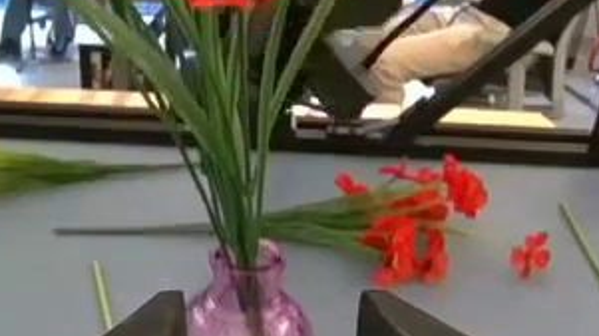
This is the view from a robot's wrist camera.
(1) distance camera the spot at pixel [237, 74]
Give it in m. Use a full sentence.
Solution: The camera is separated from the spot at pixel [237, 74] by 0.212m.
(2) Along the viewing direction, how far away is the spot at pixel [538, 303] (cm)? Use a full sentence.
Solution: From the lens, the spot at pixel [538, 303] is about 47.4cm away.
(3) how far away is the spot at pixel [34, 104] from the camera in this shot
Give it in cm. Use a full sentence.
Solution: Seen from the camera, the spot at pixel [34, 104] lies at a depth of 72.6cm.
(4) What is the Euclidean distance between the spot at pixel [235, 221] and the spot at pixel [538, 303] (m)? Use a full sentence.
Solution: The spot at pixel [235, 221] and the spot at pixel [538, 303] are 0.318m apart.
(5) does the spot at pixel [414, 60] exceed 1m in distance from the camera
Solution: Yes.
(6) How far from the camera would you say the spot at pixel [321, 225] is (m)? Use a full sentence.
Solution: In camera coordinates, the spot at pixel [321, 225] has a depth of 0.526m.
